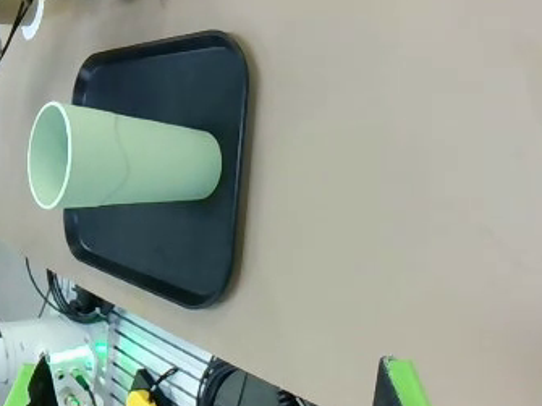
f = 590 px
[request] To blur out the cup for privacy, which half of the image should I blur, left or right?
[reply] left
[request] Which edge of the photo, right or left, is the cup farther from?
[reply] right
